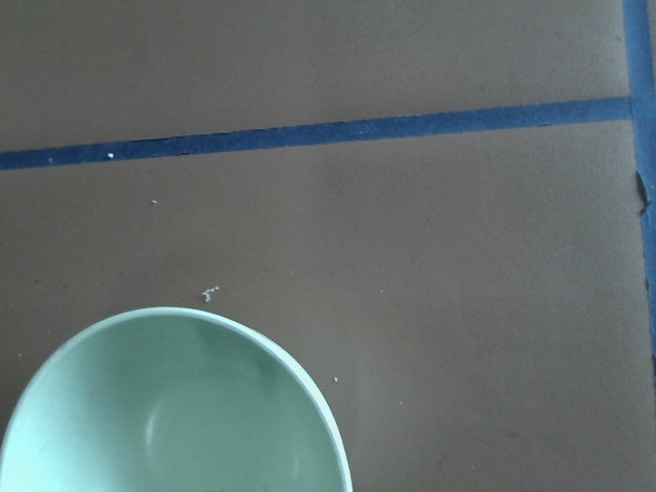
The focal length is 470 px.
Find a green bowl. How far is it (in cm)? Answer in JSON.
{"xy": [162, 399], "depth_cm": 22.0}
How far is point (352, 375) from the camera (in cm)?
21.7
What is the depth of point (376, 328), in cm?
21.7
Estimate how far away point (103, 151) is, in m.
0.246
